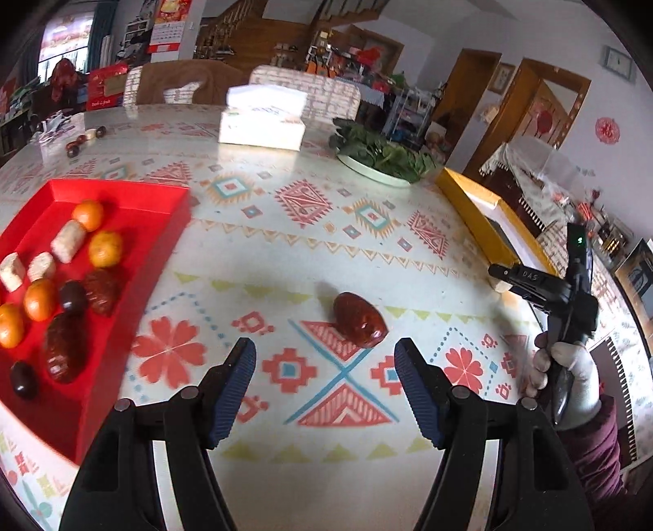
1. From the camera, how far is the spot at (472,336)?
23.3 cm.
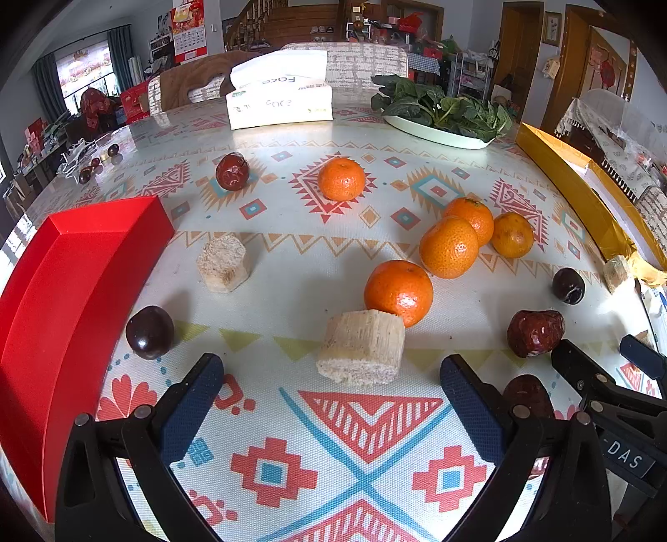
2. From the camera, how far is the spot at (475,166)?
24.1 cm.
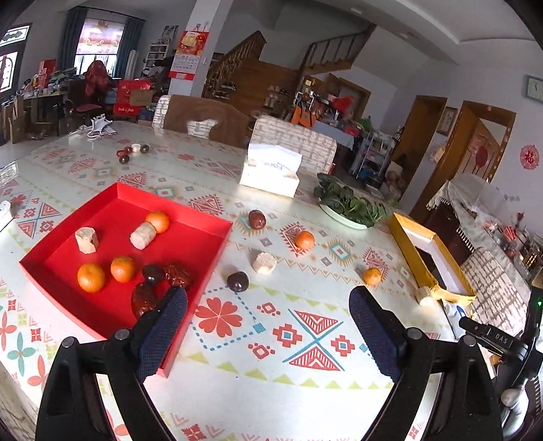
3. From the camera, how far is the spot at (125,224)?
29.0 cm.
